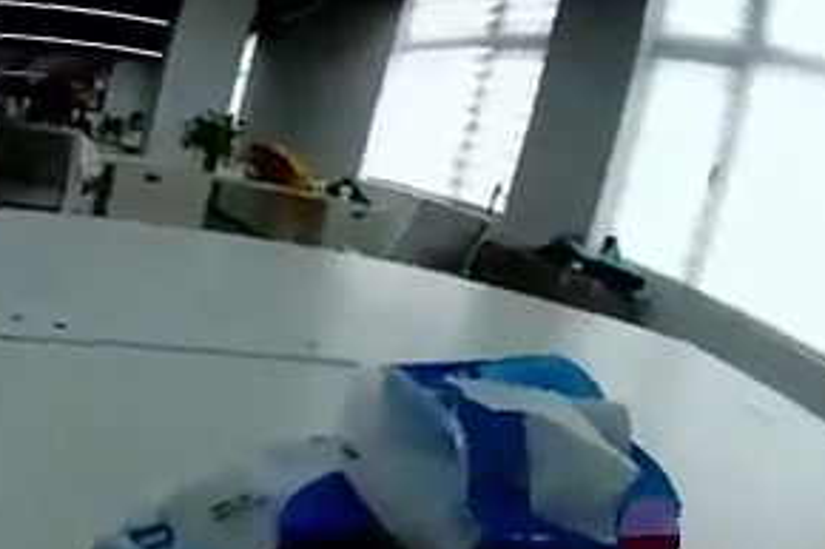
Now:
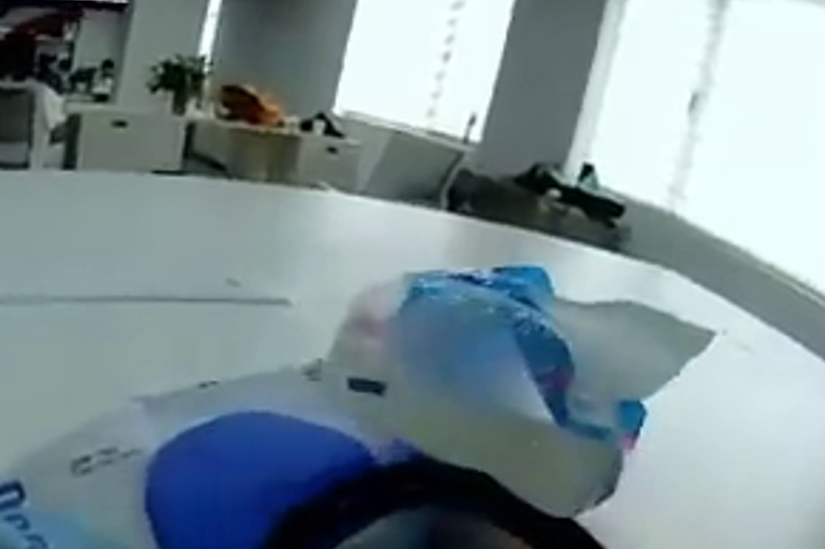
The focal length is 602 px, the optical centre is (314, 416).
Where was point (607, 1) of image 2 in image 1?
[632, 74]
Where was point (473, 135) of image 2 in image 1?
[497, 205]
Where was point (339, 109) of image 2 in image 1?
[366, 175]
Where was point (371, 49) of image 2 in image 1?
[399, 117]
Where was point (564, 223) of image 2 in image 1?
[587, 295]
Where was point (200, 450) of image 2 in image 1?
[328, 502]
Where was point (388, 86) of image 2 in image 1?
[414, 155]
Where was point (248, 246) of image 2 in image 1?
[310, 308]
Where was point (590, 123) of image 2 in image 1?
[613, 196]
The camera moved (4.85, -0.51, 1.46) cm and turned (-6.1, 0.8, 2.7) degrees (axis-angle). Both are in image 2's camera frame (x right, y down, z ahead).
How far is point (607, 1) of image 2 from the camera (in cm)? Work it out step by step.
Match in image 1: (632, 74)
Lens distortion: too large to triangulate
Depth by eye: about 220.3 cm
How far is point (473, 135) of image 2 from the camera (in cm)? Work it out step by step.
Match in image 1: (497, 205)
Lens distortion: too large to triangulate
Depth by eye: about 323.9 cm
